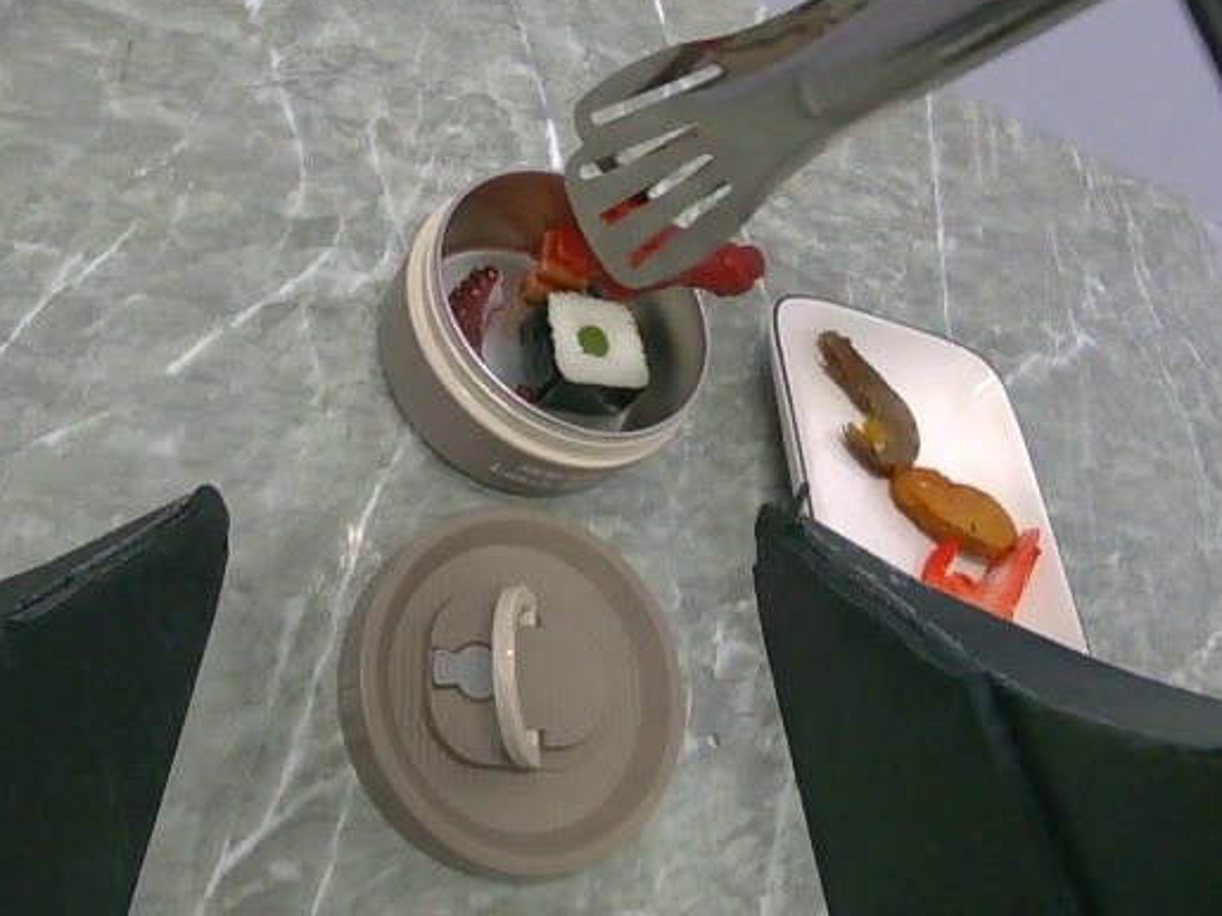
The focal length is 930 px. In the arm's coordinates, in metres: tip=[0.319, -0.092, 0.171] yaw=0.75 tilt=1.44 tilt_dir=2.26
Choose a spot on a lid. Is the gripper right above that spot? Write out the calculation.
Lid: pixel (513, 689)
Spot straight below the gripper: (251, 717)
Error right in the picture ≈ 0.065 m
Error up in the picture ≈ 0.009 m
Picture right, in the arm's axes = (cos(yaw), sin(yaw)) = (cos(0.75), sin(0.75)) = (0.732, 0.682)
Picture up, in the arm's axes = (-sin(yaw), cos(yaw)) = (-0.682, 0.732)
Move = error right × picture right + error up × picture up = 0.065 × (0.732, 0.682) + 0.009 × (-0.682, 0.732) = (0.041, 0.051) m
New position = tip + move = (0.319, -0.092) + (0.041, 0.051) = (0.360, -0.041) m
Length of the move = √(0.041² + 0.051²) = 0.065 m
Lined up (within 0.02 m)? 0.065 ≥ 0.02, so no
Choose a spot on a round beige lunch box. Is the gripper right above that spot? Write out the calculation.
Round beige lunch box: pixel (456, 392)
Spot straight below the gripper: (251, 717)
Error right in the picture ≈ 0.038 m
Error up in the picture ≈ 0.098 m
Picture right, in the arm's axes = (cos(yaw), sin(yaw)) = (cos(0.75), sin(0.75)) = (0.732, 0.682)
Picture up, in the arm's axes = (-sin(yaw), cos(yaw)) = (-0.682, 0.732)
Move = error right × picture right + error up × picture up = 0.038 × (0.732, 0.682) + 0.098 × (-0.682, 0.732) = (-0.039, 0.098) m
New position = tip + move = (0.319, -0.092) + (-0.039, 0.098) = (0.280, 0.006) m
Length of the move = √((-0.039)² + 0.098²) = 0.105 m
Lined up (within 0.02 m)? 0.105 ≥ 0.02, so no
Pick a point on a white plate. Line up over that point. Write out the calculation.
White plate: pixel (950, 390)
Spot straight below the gripper: (251, 717)
Error right in the picture ≈ 0.308 m
Error up in the picture ≈ 0.190 m
Picture right, in the arm's axes = (cos(yaw), sin(yaw)) = (cos(0.75), sin(0.75)) = (0.732, 0.682)
Picture up, in the arm's axes = (-sin(yaw), cos(yaw)) = (-0.682, 0.732)
Move = error right × picture right + error up × picture up = 0.308 × (0.732, 0.682) + 0.190 × (-0.682, 0.732) = (0.096, 0.349) m
New position = tip + move = (0.319, -0.092) + (0.096, 0.349) = (0.415, 0.257) m
Length of the move = √(0.096² + 0.349²) = 0.362 m
Lined up already (within 0.02 m)? 0.362 ≥ 0.02, so no
